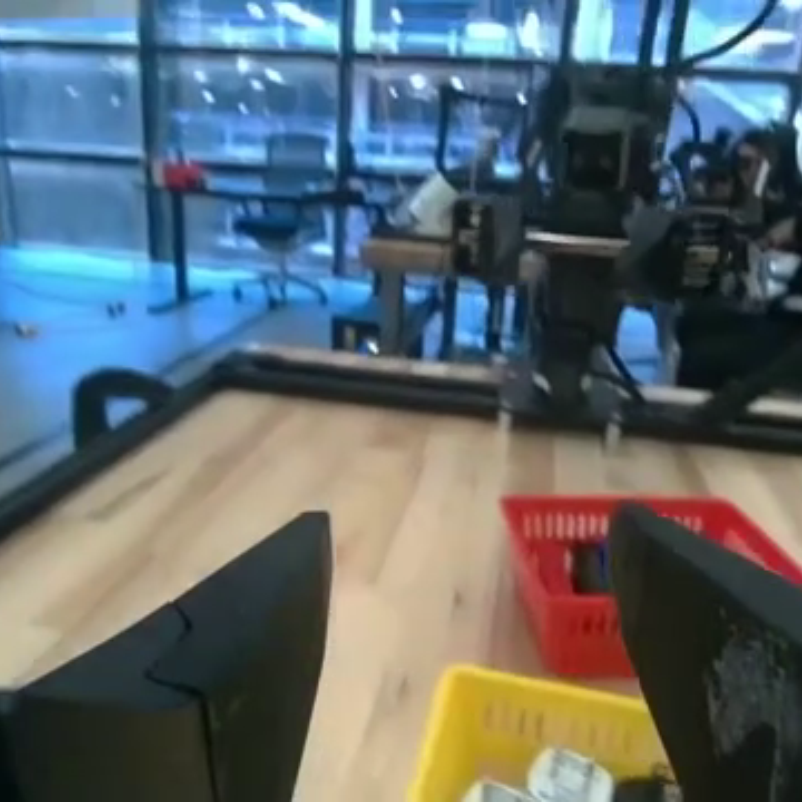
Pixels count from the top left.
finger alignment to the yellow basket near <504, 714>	Right 26 mm and down 159 mm
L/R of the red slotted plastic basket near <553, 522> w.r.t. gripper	Right
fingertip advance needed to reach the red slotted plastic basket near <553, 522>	306 mm
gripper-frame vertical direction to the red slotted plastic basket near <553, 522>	Down
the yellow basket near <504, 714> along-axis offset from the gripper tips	133 mm
